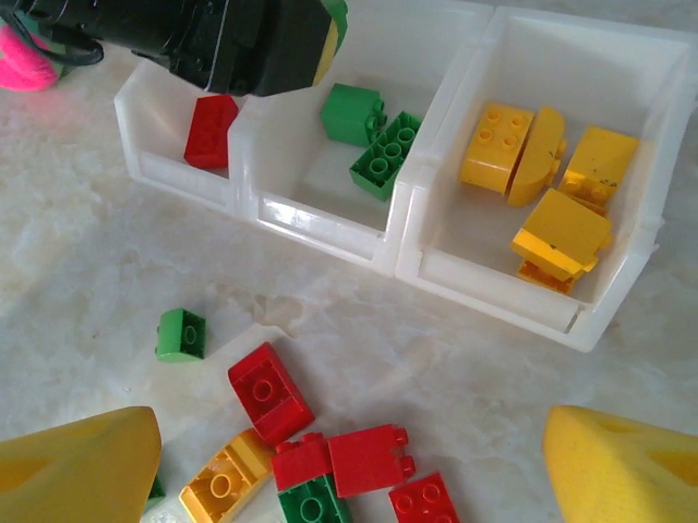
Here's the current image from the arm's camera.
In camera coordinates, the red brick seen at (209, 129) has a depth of 364 mm.
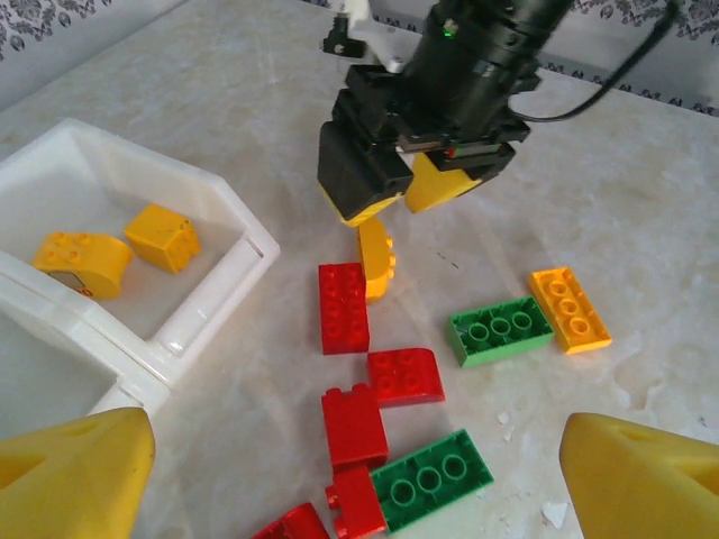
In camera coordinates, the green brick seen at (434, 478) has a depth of 242 mm.
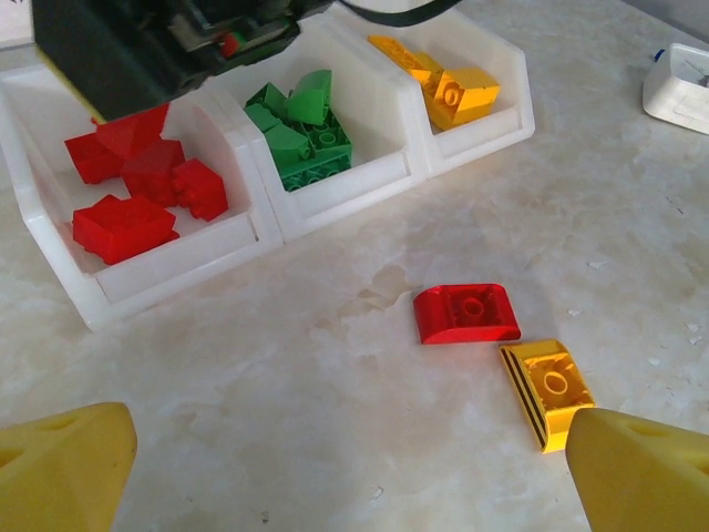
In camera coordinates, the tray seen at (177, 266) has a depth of 251 mm.
